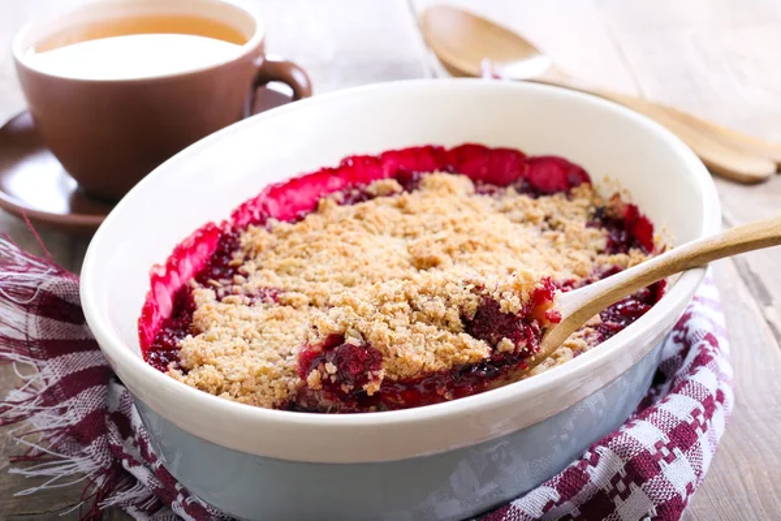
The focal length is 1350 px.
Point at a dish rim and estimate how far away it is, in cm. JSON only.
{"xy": [423, 412], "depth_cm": 38.2}
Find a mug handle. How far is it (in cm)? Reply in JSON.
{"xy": [280, 76], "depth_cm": 56.8}
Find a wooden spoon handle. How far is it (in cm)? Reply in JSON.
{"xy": [698, 137], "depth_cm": 61.6}
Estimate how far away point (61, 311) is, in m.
0.480
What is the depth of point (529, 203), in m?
0.532
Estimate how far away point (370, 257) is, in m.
0.493
